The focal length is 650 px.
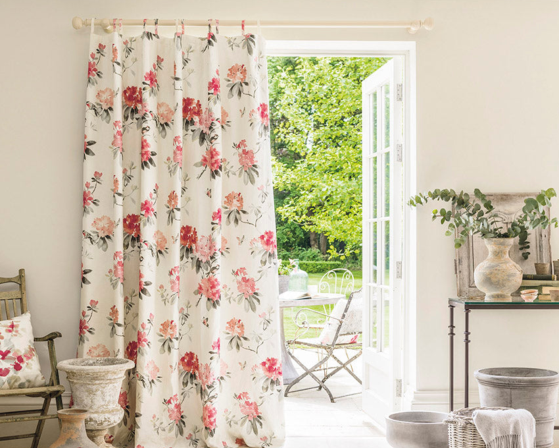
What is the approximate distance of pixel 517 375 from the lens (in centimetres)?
379

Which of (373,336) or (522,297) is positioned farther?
(373,336)

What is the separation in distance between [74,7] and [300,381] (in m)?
3.54

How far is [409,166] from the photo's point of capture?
4.10 meters

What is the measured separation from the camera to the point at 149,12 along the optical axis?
3.96 meters

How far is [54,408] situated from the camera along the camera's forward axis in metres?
3.86

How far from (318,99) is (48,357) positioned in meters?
6.97

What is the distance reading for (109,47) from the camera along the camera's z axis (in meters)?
3.83

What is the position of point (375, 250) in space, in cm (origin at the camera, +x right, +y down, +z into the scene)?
(66, 18, 445)

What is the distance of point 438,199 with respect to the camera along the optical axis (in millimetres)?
4003

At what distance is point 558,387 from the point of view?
3729 mm

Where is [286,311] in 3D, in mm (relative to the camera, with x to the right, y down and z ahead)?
(102, 1289, 9663)

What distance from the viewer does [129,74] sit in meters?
3.84

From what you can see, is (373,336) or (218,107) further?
(373,336)

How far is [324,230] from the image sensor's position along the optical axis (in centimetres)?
997

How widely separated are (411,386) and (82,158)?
2.44m

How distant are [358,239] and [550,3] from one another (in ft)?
19.9

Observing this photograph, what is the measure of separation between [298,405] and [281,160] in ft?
19.6

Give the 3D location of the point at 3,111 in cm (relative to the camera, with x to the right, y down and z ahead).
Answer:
(-165, -67, 390)

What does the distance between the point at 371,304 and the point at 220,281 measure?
126 centimetres
